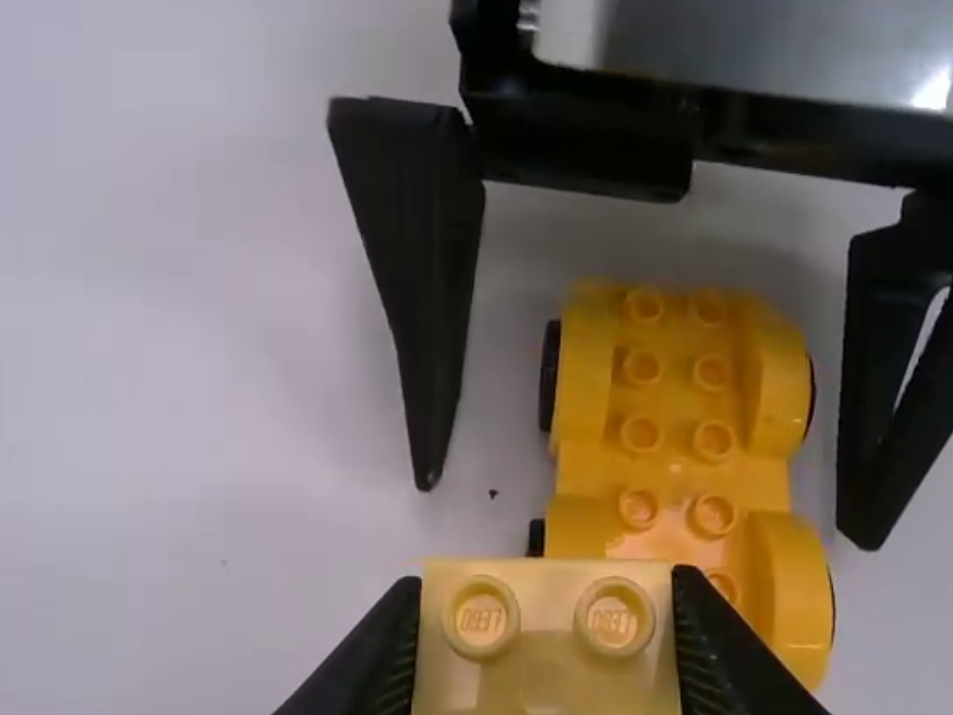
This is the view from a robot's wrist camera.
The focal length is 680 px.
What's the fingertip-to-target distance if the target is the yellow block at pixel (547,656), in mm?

About 13 millimetres.

